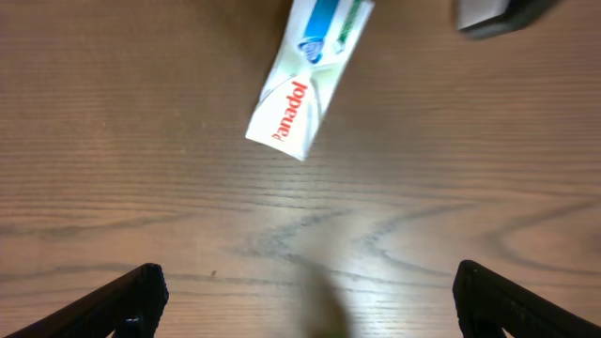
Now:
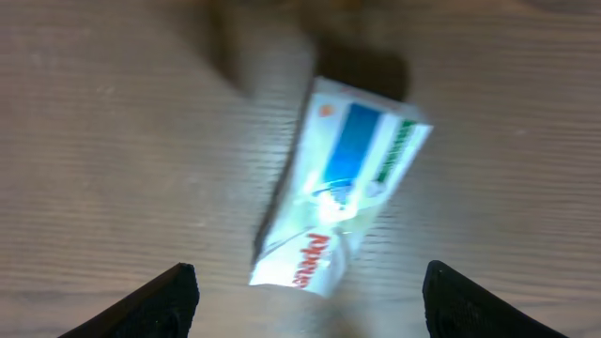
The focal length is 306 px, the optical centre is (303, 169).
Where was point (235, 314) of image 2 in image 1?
[212, 239]
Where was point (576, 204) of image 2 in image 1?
[450, 109]
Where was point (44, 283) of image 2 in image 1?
[66, 219]
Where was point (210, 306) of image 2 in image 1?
[192, 232]
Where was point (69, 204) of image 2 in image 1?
[91, 142]
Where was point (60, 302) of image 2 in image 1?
[76, 238]
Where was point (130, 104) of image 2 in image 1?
[137, 61]
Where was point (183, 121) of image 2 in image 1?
[170, 69]
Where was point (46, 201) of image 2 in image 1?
[76, 141]
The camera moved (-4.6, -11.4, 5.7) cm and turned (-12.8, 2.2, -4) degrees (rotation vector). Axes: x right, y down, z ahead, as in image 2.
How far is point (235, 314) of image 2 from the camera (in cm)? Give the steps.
In image 1: (212, 239)
Lens distortion: small
Corrected for the turn = (212, 239) rotated by (12.8, -2.2, 4) degrees = (199, 163)
Parallax in y = 163 - 314 = -151 px
Pixels from centre = 163 - 169 = -6 px
Depth = (focal length × move down - pixels from centre × move ahead) / parallax = (306 × (-11.4) - (-6) × 5.7) / (-151) = (-3488.4 - (-34.2)) / (-151) = -3454.2 / (-151) = 22.9 cm
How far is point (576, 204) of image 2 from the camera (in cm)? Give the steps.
In image 1: (450, 109)
Lens distortion: small
Corrected for the turn = (450, 109) rotated by (12.8, -2.2, 4) degrees = (452, 46)
Parallax in y = 46 - 204 = -158 px
Pixels from centre = 46 - 169 = -123 px
Depth = (focal length × move down - pixels from centre × move ahead) / parallax = (306 × (-11.4) - (-123) × 5.7) / (-158) = (-3488.4 - (-701.1)) / (-158) = -2787.3 / (-158) = 17.6 cm
